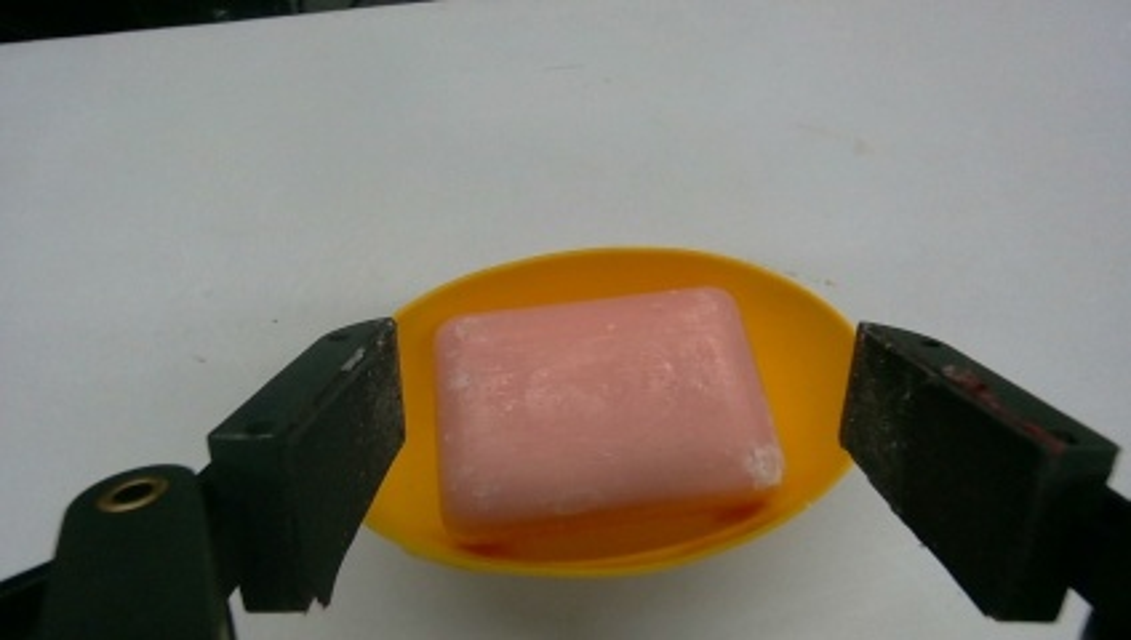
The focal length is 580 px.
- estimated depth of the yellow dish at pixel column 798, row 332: 14.6 centimetres
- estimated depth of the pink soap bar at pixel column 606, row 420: 12.8 centimetres
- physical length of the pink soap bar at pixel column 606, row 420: 7.3 centimetres
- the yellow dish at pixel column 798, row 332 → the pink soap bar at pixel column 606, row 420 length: 5.6 centimetres
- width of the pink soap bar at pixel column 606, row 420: 4.9 centimetres
